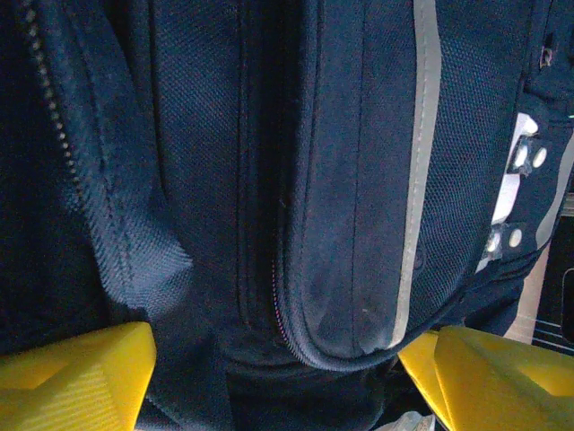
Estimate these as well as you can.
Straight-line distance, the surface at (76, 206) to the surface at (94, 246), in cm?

1.0 centimeters

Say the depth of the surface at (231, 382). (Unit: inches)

5.4 inches

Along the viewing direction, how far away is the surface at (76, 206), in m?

0.076 meters

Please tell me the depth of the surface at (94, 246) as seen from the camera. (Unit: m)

0.079 meters

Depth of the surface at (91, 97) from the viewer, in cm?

7.2 centimeters

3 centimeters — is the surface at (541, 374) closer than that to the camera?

No

